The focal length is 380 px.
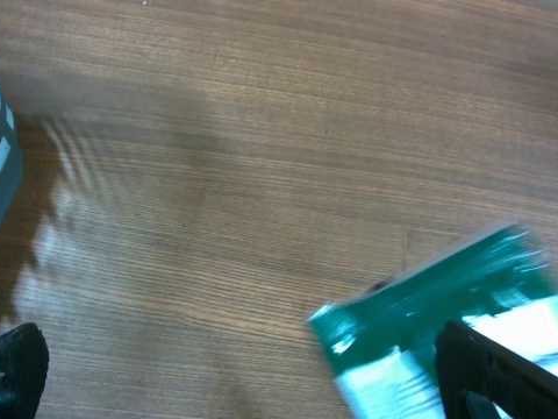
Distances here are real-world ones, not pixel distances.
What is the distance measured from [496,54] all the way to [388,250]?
250 mm

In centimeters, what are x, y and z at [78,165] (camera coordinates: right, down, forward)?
(-15.4, -3.3, 27.6)

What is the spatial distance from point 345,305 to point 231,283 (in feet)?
0.27

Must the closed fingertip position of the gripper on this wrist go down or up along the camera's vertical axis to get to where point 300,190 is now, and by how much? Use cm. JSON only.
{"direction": "up", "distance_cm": 4.9}

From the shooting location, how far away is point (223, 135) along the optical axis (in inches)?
12.14

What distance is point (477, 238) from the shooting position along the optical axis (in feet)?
1.05

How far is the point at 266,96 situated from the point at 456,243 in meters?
0.20

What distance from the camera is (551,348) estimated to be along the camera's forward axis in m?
0.28

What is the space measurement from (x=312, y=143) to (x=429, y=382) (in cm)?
19.4

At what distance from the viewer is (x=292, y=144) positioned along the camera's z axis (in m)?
0.32

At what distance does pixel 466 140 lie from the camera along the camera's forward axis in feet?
1.16

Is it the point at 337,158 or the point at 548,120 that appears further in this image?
the point at 548,120

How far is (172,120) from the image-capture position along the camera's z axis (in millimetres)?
304

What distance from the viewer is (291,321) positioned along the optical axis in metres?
0.27

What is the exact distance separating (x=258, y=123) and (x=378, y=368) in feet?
0.67

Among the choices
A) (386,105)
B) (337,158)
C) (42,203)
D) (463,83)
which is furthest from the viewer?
(463,83)

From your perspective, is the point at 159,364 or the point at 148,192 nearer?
the point at 159,364

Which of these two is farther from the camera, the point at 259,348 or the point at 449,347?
the point at 259,348

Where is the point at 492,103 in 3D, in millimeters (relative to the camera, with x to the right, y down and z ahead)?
(201, -101, 375)

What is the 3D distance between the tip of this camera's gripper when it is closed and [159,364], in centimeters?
17.8

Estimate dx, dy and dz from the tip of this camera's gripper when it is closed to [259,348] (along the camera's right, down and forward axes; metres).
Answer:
(-0.004, 0.062, 0.165)

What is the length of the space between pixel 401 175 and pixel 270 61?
0.505 ft

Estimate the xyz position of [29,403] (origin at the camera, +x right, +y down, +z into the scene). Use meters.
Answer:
(-0.059, 0.046, 0.083)

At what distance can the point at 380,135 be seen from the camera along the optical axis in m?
0.34

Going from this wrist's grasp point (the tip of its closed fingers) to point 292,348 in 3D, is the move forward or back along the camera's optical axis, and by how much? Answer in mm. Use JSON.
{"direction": "forward", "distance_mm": 169}

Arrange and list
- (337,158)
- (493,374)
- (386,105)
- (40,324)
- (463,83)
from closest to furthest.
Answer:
(493,374) < (40,324) < (337,158) < (386,105) < (463,83)

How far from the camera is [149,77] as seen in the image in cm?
31.4
